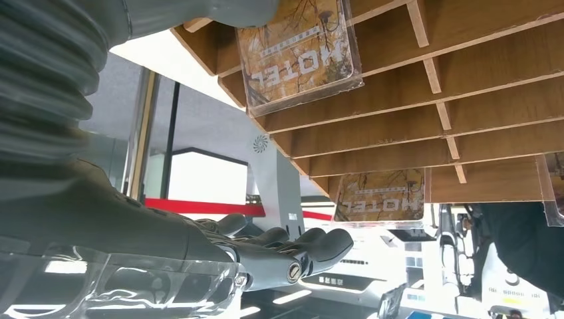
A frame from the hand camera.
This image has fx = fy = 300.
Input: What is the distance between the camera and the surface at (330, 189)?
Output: 8.3 inches.
